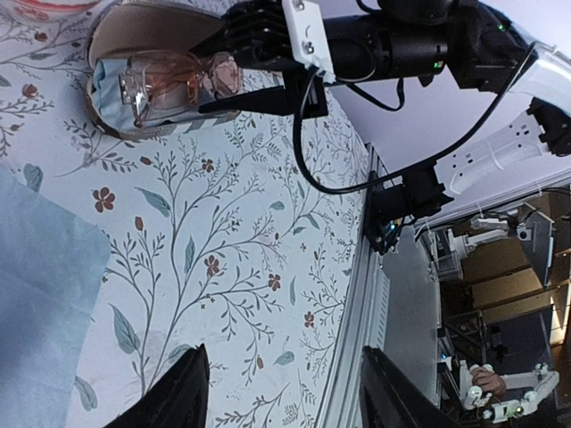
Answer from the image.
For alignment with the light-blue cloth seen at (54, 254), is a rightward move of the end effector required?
no

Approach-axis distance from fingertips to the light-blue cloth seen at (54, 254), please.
5 cm

